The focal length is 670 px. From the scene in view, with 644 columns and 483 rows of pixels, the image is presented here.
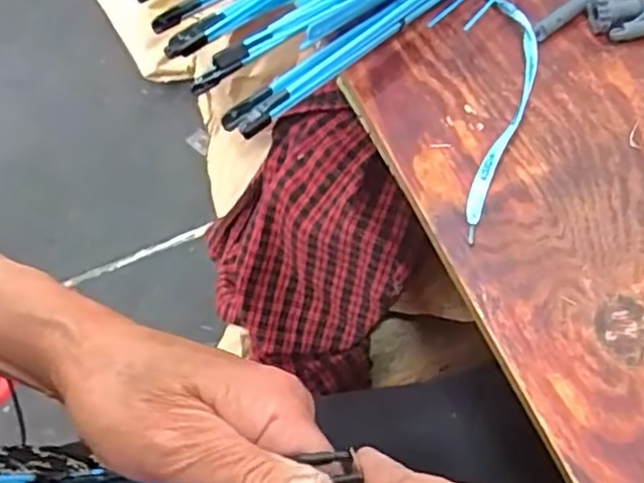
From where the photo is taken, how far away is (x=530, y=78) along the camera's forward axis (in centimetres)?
38.5

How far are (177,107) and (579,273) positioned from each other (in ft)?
4.344

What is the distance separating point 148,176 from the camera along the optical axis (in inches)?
61.70

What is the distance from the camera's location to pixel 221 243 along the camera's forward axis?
39.24 inches

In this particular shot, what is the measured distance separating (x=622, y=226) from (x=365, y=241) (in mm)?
346

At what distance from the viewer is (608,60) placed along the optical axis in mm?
388

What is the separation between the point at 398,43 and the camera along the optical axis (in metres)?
0.413

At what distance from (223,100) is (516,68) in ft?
3.275

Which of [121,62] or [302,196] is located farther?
[121,62]

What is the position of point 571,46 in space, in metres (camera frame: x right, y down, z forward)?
(0.153, -0.120, 0.400)

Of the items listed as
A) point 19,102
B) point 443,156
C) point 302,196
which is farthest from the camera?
point 19,102

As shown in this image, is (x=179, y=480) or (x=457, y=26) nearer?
(x=179, y=480)

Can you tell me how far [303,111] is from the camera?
2.435ft

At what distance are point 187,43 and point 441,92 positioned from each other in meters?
0.155

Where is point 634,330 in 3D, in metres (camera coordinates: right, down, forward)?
(0.146, 0.042, 0.299)

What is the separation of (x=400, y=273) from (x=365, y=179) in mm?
101

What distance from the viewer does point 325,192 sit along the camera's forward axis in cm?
68.7

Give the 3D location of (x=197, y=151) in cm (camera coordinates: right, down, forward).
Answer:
(-26.0, -19.3, 148.4)

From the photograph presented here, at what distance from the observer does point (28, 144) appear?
1.712 meters

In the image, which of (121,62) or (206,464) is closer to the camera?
(206,464)

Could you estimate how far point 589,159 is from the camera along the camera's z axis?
35.2 centimetres

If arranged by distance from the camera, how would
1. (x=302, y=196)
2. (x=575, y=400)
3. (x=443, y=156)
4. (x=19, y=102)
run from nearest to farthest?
(x=575, y=400) → (x=443, y=156) → (x=302, y=196) → (x=19, y=102)
